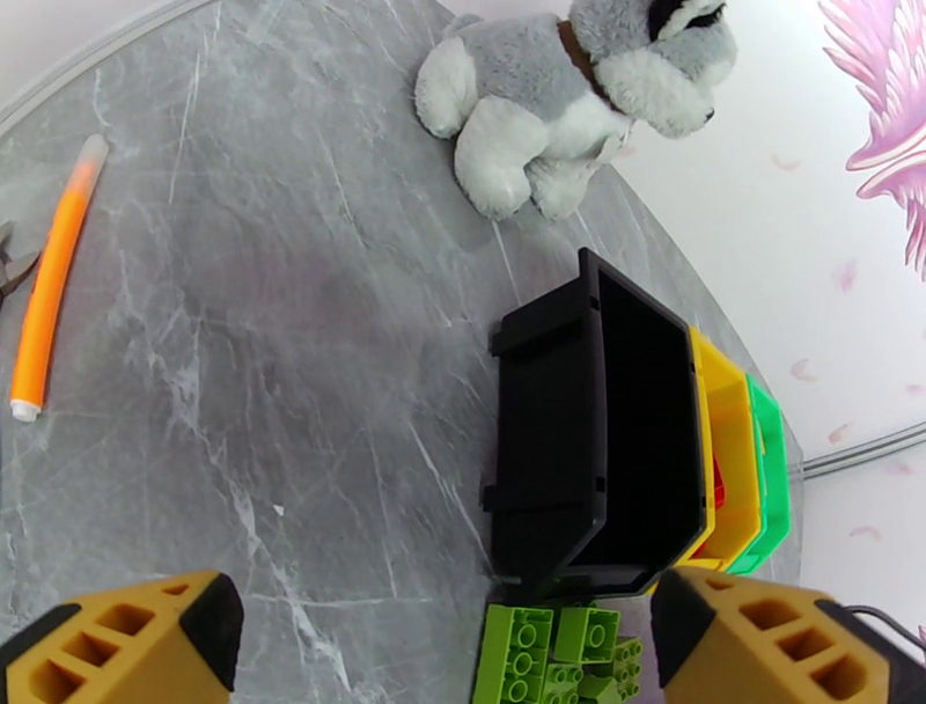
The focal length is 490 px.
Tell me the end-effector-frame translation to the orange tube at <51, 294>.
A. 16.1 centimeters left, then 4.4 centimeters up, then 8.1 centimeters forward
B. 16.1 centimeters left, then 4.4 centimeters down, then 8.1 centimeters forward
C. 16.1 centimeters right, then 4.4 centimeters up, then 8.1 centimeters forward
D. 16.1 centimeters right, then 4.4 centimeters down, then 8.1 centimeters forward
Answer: A. 16.1 centimeters left, then 4.4 centimeters up, then 8.1 centimeters forward
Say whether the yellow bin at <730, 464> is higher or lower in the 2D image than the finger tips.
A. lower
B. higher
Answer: B. higher
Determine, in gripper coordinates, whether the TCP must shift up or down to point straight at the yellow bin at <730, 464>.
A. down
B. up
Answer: A. down
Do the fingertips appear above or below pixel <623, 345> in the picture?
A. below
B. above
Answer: A. below
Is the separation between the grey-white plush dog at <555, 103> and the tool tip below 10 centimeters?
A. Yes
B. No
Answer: B. No
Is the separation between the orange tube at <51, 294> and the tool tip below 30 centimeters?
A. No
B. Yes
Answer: B. Yes
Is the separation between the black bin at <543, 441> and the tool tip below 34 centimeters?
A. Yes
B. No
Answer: A. Yes
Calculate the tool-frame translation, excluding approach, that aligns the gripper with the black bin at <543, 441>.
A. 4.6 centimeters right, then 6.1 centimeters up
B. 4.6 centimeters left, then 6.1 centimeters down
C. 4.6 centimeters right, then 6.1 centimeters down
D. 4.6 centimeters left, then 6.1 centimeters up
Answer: C. 4.6 centimeters right, then 6.1 centimeters down
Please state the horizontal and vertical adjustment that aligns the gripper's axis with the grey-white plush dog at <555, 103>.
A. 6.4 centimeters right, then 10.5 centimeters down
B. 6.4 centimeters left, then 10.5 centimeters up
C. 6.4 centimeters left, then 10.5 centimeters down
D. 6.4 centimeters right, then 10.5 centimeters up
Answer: D. 6.4 centimeters right, then 10.5 centimeters up
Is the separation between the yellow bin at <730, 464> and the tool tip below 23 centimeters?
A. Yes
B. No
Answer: B. No
